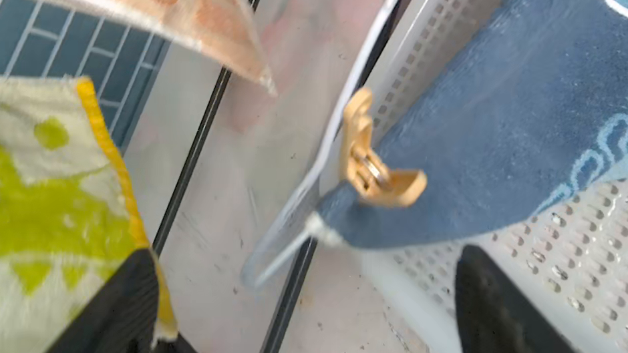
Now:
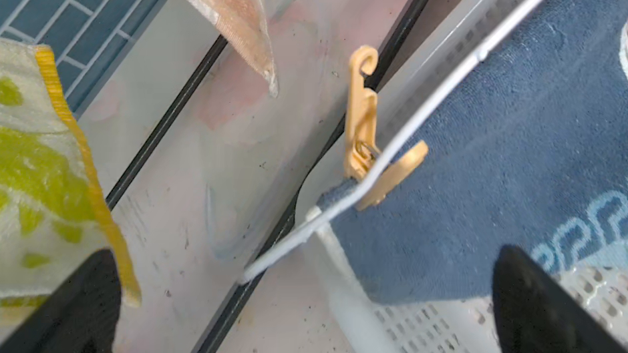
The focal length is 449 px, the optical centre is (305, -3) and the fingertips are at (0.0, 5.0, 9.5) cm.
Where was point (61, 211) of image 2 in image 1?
[103, 255]
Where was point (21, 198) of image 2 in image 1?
[62, 259]
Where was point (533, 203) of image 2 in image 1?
[545, 146]
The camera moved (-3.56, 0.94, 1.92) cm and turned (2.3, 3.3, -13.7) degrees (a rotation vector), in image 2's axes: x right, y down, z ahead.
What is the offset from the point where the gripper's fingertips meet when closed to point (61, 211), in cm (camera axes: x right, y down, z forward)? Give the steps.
In image 1: (103, 255)
Lens distortion: small, but non-square pixels can throw off triangulation
Depth ≈ 26.8 cm
Right of the camera ≈ -14.5 cm
Down from the camera ≈ 11.9 cm
From the fingertips = (right, down, depth) - fingertips = (-14.5, 11.9, 26.8) - (0.0, 5.0, 9.5) = (-14.5, 6.9, 17.3) cm
Is that point where the fingertips would close? no
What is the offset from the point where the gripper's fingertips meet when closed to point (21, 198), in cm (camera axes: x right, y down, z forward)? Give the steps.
In image 1: (62, 259)
Lens distortion: small, but non-square pixels can throw off triangulation
Depth ≈ 25.1 cm
Right of the camera ≈ -15.8 cm
Down from the camera ≈ 10.4 cm
From the fingertips = (right, down, depth) - fingertips = (-15.8, 10.4, 25.1) - (0.0, 5.0, 9.5) = (-15.8, 5.4, 15.6) cm
Is that point where the fingertips would close? no
